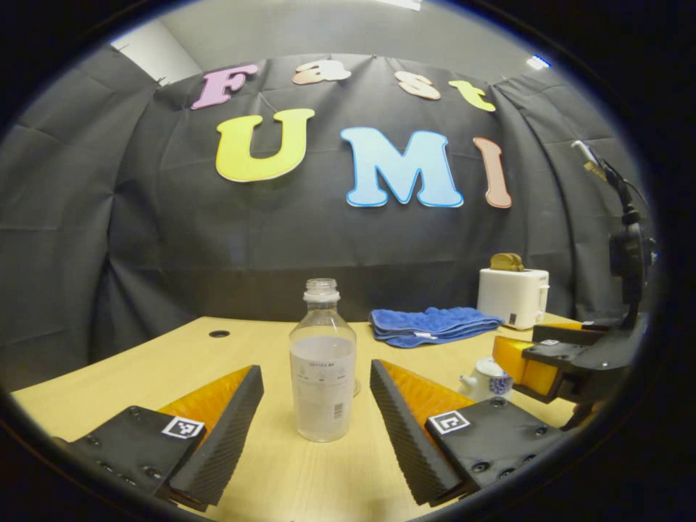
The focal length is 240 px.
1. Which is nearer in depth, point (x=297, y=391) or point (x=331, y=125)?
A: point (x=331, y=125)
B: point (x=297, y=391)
B
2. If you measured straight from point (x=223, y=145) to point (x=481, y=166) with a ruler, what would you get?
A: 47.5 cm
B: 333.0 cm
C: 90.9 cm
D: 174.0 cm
C
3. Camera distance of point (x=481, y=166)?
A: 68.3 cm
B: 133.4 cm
A
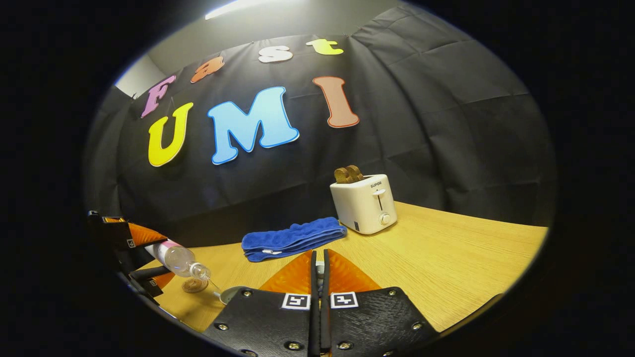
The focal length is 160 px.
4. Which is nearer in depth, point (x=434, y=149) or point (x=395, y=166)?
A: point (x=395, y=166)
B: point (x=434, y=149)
B
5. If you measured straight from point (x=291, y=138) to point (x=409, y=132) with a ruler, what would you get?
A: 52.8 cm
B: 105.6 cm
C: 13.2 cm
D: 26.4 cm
A
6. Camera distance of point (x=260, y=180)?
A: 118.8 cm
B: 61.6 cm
B
